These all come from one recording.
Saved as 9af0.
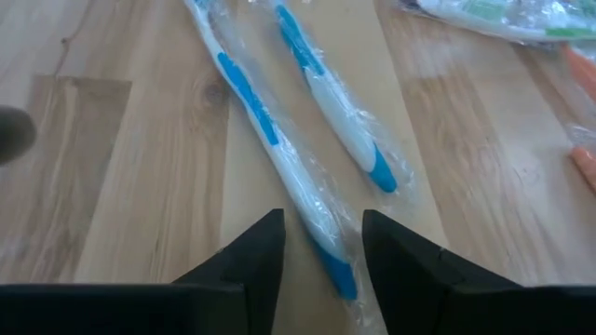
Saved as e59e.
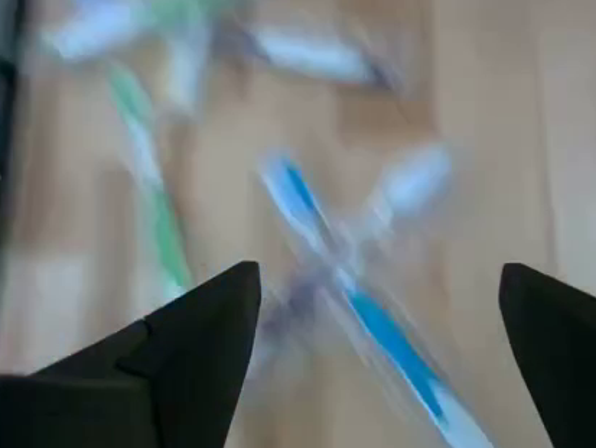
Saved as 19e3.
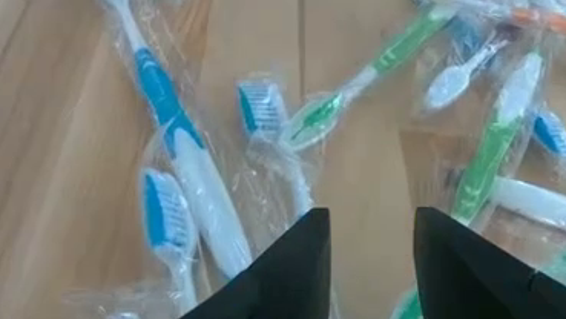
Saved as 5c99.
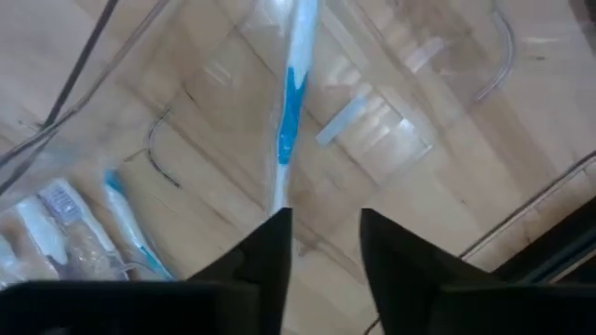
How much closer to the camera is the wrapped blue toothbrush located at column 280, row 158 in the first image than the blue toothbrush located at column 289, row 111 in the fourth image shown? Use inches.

3.3 inches

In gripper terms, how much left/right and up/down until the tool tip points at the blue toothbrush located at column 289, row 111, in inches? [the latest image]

Left by 0.6 inches; up by 0.9 inches

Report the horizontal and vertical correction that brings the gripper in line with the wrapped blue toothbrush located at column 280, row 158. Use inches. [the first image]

Left by 0.7 inches; up by 0.9 inches

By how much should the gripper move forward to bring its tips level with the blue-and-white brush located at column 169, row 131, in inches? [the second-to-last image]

2.9 inches

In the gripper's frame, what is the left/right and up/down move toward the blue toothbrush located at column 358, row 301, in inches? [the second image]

Left by 0.0 inches; down by 2.1 inches

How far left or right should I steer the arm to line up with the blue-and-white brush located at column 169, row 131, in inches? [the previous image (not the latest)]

Left by 2.8 inches

